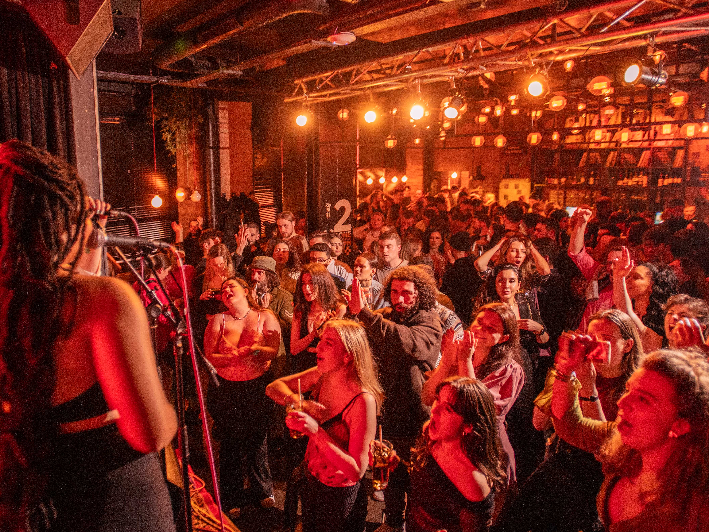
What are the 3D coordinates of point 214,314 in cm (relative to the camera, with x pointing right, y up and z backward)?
(-105, -36, -355)

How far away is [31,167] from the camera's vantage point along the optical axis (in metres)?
1.08

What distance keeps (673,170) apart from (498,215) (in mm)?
7259

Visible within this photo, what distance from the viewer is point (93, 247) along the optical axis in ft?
4.52

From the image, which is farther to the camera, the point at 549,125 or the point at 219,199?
the point at 549,125

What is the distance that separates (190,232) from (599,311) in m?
5.45

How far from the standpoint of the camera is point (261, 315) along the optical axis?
327 cm

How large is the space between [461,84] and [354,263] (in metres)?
4.24

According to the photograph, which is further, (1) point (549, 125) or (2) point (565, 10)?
(1) point (549, 125)

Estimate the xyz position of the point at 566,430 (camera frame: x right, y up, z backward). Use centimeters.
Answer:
(91, -71, -219)

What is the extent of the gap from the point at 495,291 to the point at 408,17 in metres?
2.67

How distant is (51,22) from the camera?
2083 millimetres

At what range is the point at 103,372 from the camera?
1.09 m

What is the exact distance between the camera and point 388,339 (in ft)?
9.64

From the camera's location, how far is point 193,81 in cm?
706

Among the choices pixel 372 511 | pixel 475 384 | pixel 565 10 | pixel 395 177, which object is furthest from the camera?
pixel 395 177

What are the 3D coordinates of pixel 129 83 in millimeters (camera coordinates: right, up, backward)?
(-3605, 2933, -7420)

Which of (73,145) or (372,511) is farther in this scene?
(372,511)

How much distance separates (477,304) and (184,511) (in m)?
2.74

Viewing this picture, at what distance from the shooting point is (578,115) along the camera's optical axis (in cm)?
1294

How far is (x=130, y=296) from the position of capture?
3.69 ft

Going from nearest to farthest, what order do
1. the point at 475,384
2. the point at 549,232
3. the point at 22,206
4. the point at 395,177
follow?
1. the point at 22,206
2. the point at 475,384
3. the point at 549,232
4. the point at 395,177

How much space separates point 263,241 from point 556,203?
373 inches
